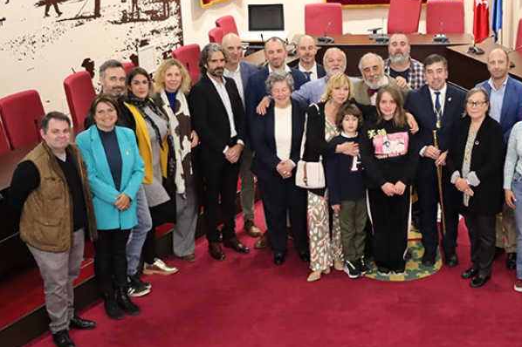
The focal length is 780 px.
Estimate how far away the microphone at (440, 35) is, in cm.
960.9
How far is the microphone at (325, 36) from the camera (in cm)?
971.1
